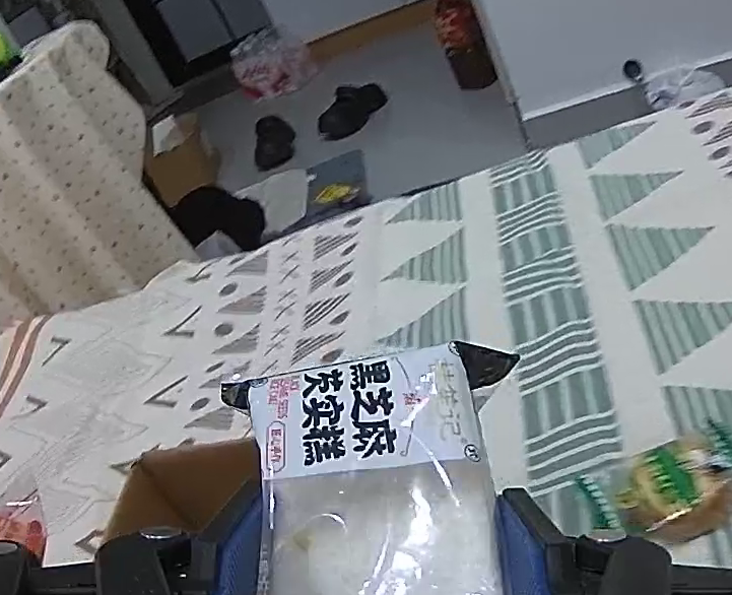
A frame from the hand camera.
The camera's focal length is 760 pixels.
how far away is the spot at column 356, row 152 from the spot at column 198, row 47
Use mm. Number only. Answer: 1724
Which of the two, the spot at column 58, row 485 or the spot at column 178, row 329, is further from the camera? Answer: spot at column 178, row 329
Guess how far the spot at column 356, row 152 is from the lens. Use mm. Number only. Answer: 1954
Find the depth of the spot at column 172, row 122. Use mm. Number only. Answer: 2270
Which is nearer in depth, the spot at column 131, row 319 or the spot at column 198, row 47? Answer: spot at column 131, row 319
